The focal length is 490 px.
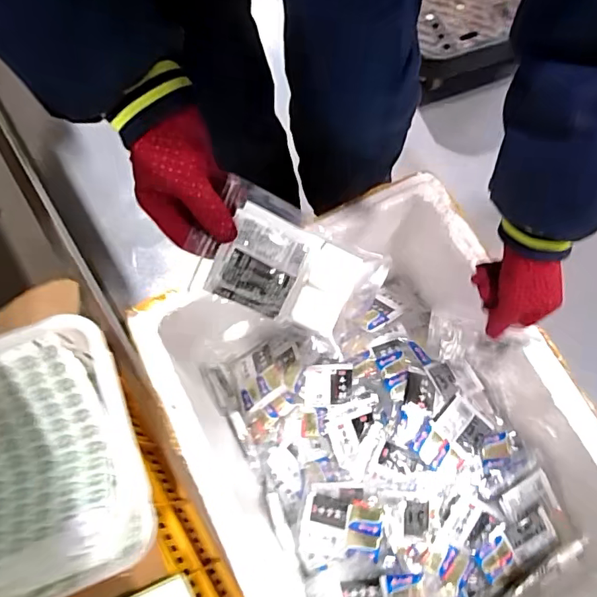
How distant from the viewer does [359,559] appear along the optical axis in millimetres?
602

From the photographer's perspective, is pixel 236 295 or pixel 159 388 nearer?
pixel 236 295

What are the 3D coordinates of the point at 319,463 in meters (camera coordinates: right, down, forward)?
(0.035, 0.251, 0.710)

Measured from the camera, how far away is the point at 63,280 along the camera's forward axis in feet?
2.437

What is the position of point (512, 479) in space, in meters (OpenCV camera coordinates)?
(0.304, 0.258, 0.639)

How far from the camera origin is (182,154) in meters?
0.389

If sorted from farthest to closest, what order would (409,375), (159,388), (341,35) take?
(409,375)
(159,388)
(341,35)

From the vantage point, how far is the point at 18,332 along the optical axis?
0.535 m

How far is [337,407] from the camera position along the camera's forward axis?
73.7cm

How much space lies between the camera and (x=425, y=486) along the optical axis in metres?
0.652

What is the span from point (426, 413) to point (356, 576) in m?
0.246

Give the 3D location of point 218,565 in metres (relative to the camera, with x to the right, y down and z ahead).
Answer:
(-0.111, 0.379, 0.667)

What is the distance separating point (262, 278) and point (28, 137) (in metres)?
0.861

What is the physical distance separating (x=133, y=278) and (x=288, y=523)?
564mm

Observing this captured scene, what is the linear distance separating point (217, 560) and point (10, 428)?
1.065 ft

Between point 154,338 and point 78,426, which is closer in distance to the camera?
point 78,426

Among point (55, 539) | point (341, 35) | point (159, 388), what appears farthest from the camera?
point (159, 388)

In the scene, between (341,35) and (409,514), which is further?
(409,514)

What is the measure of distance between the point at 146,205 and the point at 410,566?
1.798 ft

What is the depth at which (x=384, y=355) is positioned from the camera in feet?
2.492

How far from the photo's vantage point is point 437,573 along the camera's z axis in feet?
1.996

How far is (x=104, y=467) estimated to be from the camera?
509 millimetres

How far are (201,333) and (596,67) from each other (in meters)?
0.570
